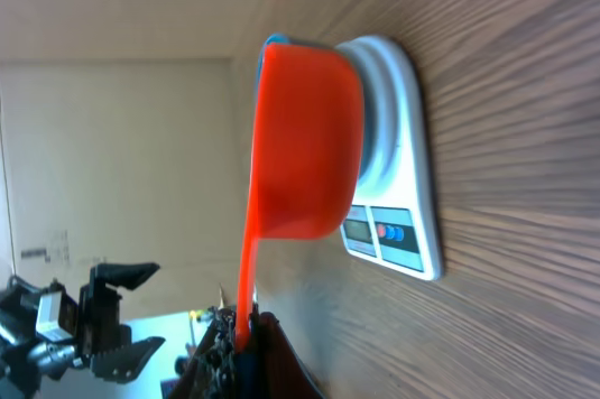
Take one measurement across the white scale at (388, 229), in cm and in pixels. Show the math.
Actual size ≈ 21.3 cm
Edge pixels: (364, 37), (394, 269)
Size in pixels = sqrt((394 - 364)^2 + (269 - 37)^2) = 234 px
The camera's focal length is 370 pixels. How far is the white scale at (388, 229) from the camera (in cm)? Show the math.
Distance = focal length * actual size / size in pixels = 370 * 21.3 / 234 = 33.7 cm
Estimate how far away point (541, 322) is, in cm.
22.0
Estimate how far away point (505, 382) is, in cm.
25.1
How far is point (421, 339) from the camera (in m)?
0.338
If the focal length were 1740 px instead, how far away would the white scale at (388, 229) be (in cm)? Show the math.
Distance = focal length * actual size / size in pixels = 1740 * 21.3 / 234 = 158.4 cm
